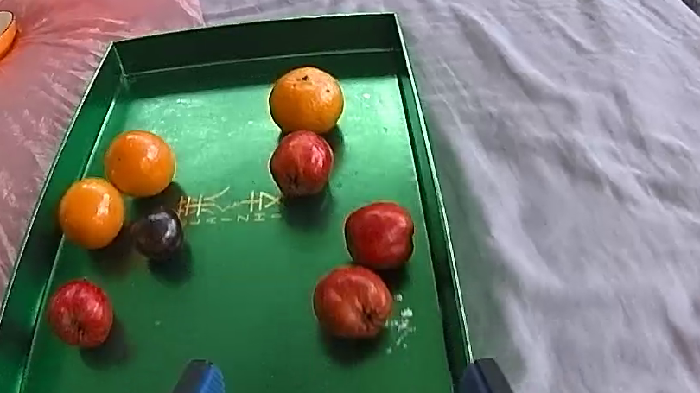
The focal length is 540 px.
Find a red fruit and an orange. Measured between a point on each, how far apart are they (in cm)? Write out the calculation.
Red fruit: at (350, 298), depth ≈ 22.5 cm
Orange: at (307, 98), depth ≈ 30.3 cm
Offset across the image ≈ 10.8 cm
Depth offset = 30.3 − 22.5 = 7.8 cm
Straight-line distance = √(offset across the image² + depth offset²) = √(10.8² + 7.8²) = 13.3 cm
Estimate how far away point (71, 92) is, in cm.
37.4
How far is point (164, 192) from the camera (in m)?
0.30
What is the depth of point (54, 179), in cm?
28.3
